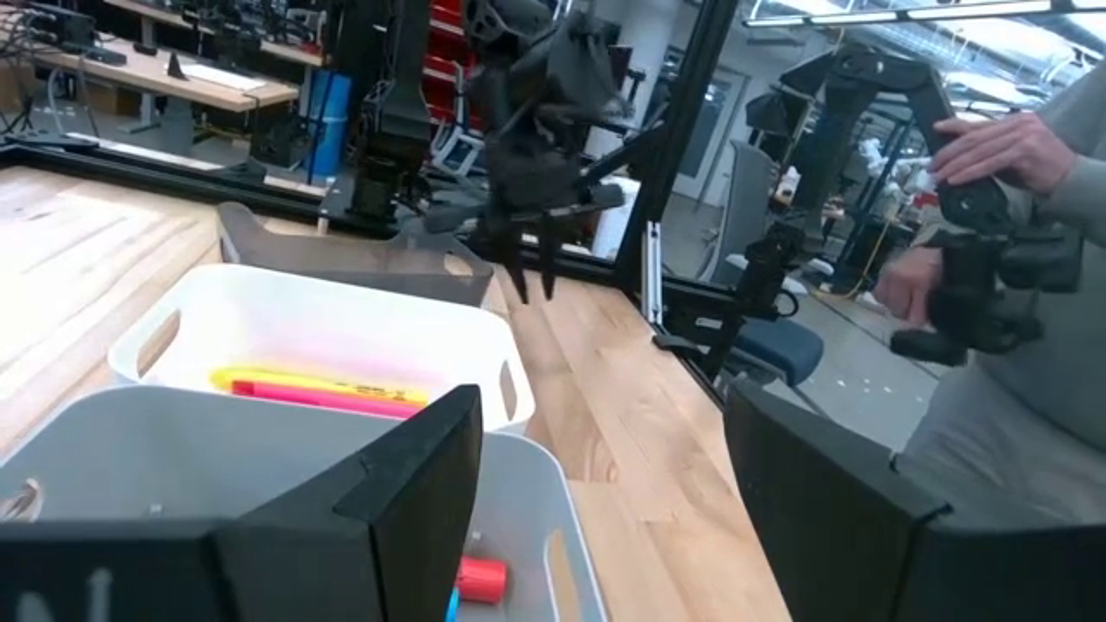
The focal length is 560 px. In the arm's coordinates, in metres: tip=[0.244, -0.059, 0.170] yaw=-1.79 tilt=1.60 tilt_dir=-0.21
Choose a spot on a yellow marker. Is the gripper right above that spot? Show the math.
Yellow marker: pixel (232, 374)
Going straight down, the gripper lands: below the image
Error right in the image: about -0.184 m
Error up in the image: about 0.233 m
Image right, in the arm's axes = (cos(yaw), sin(yaw)) = (cos(-1.79), sin(-1.79)) = (-0.217, -0.976)
Image up, in the arm's axes = (-sin(yaw), cos(yaw)) = (0.976, -0.217)
Move = error right * image right + error up * image up = -0.184 * (-0.217, -0.976) + 0.233 * (0.976, -0.217) = (0.267, 0.129) m
Goal = tip + move = (0.244, -0.059) + (0.267, 0.129) = (0.511, 0.070) m
Length of the move = sqrt(0.267^2 + 0.129^2) = 0.297 m
Lined up (within 0.02 m)? 0.297 >= 0.02, so no
